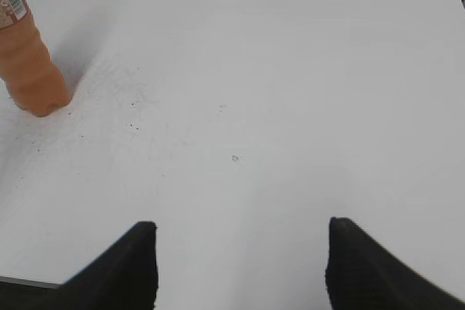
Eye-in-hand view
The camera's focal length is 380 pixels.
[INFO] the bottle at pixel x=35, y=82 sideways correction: left 226 millimeters
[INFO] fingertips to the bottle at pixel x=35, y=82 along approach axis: 331 millimeters
